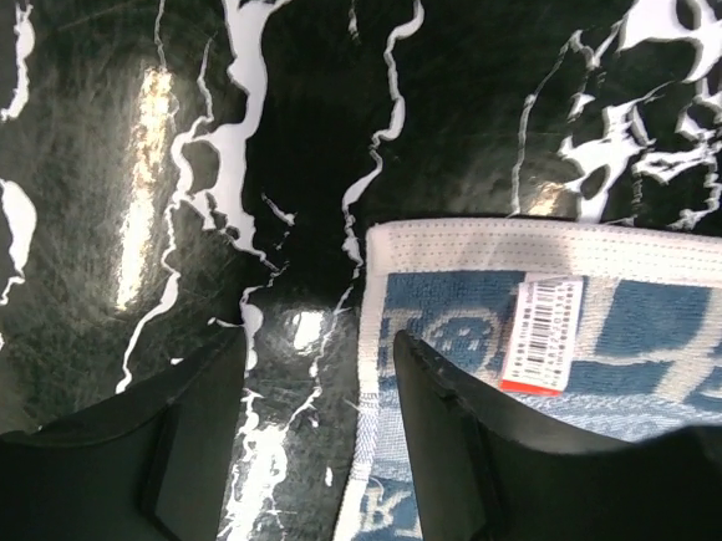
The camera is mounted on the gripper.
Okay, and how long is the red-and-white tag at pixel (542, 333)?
3.6 centimetres
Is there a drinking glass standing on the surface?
No, there isn't.
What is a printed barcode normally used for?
Identifying a product when scanned
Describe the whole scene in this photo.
A folded blue and off-white cloth, which looks like a towel, lies on a glossy black surface with white marble-like veins. A small white item with a barcode and a red end rests on the cloth. Two dark gripper fingers reach in from the bottom of the view.
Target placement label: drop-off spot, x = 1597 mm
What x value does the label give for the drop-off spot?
The label gives an x value of 1597 mm.
